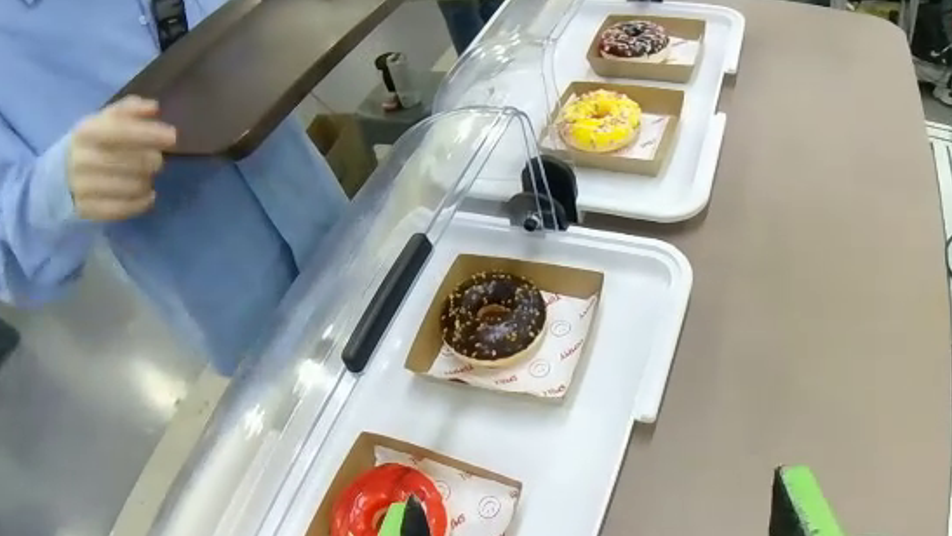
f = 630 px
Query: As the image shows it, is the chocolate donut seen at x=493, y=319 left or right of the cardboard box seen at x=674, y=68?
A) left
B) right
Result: A
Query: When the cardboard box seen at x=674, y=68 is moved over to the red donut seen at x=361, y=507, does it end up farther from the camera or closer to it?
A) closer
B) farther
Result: A
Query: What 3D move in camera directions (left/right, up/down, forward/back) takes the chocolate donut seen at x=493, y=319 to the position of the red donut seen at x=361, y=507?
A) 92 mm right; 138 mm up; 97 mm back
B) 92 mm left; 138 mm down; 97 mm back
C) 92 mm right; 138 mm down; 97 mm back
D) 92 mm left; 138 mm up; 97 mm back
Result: B
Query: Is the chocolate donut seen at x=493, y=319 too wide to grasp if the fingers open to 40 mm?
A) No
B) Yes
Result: B
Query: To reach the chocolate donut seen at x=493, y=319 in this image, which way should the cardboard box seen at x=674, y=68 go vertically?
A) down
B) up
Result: A
